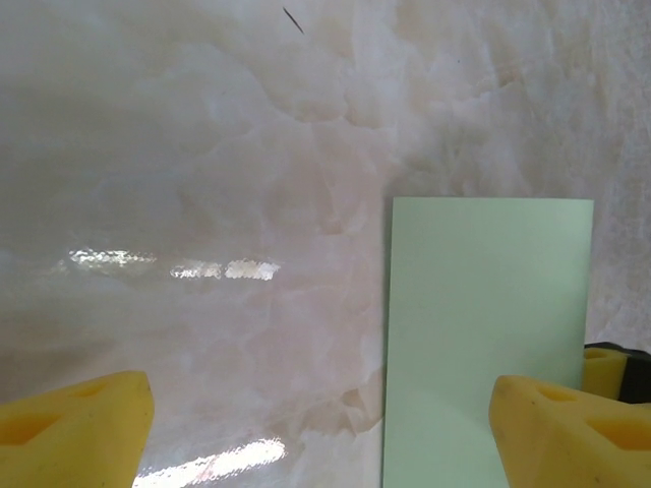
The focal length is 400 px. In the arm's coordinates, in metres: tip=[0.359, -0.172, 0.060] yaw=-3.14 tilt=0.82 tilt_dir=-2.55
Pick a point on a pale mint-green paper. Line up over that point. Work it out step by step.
Pale mint-green paper: at (489, 292)
Where the gripper would land: (226, 350)
Offset right in the picture ≈ 0.088 m
Offset up in the picture ≈ 0.016 m
Picture right, in the arm's axes = (cos(yaw), sin(yaw)) = (cos(-3.14), sin(-3.14)) = (-1.000, -0.002)
Picture up, in the arm's axes = (-sin(yaw), cos(yaw)) = (0.002, -1.000)
Move = offset right · picture right + offset up · picture up = 0.088 · (-1.000, -0.002) + 0.016 · (0.002, -1.000) = (-0.088, -0.016) m
Goal = tip + move = (0.359, -0.172) + (-0.088, -0.016) = (0.271, -0.188) m
Length of the move = √((-0.088)² + (-0.016)²) = 0.089 m
Lined up already (within 0.02 m)? 0.089 ≥ 0.02, so no
